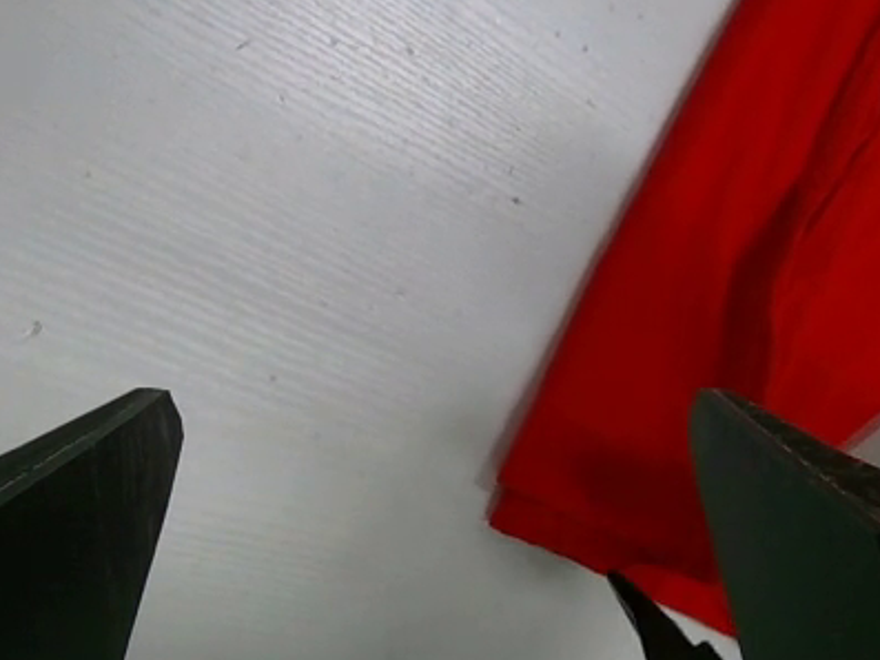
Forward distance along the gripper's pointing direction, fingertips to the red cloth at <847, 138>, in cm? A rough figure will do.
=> approx. 23 cm
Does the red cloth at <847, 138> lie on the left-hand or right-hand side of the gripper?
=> right
